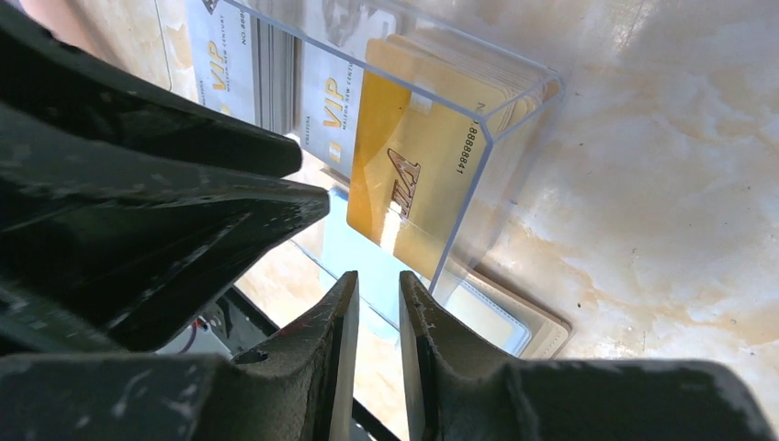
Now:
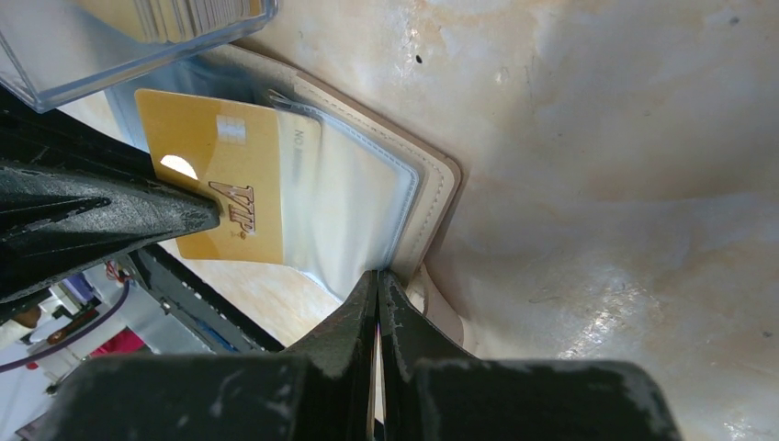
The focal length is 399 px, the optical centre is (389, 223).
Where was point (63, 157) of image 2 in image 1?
moved
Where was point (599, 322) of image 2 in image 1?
out of view
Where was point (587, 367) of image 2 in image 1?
on the gripper
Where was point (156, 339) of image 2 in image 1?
hidden
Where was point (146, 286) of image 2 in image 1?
[222, 334]
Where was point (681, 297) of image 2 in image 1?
out of view
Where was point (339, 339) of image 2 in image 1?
on the gripper
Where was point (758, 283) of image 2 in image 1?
out of view
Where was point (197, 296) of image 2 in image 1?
hidden
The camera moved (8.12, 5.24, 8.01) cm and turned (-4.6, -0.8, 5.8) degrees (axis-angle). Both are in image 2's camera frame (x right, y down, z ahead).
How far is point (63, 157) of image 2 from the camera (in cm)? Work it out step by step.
In image 1: it moved, so can't triangulate
Depth ~ 11.8 cm
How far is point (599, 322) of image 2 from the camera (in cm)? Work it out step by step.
In image 1: out of view, so can't triangulate
Depth ~ 10.8 cm
